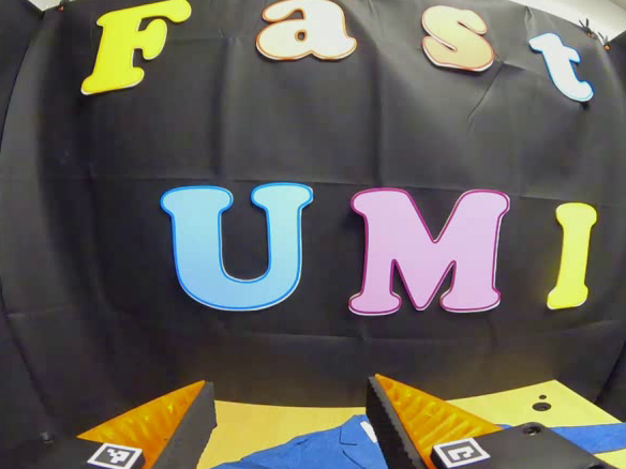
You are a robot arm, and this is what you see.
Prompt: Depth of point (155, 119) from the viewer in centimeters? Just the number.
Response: 70.9

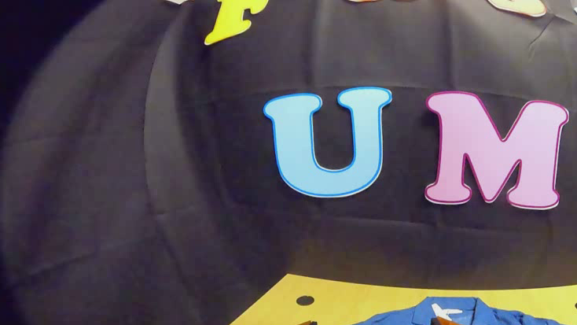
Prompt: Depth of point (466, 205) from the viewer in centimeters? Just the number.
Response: 46.3

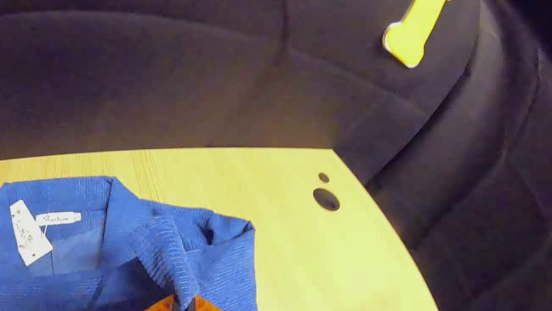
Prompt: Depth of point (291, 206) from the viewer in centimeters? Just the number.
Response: 42.5

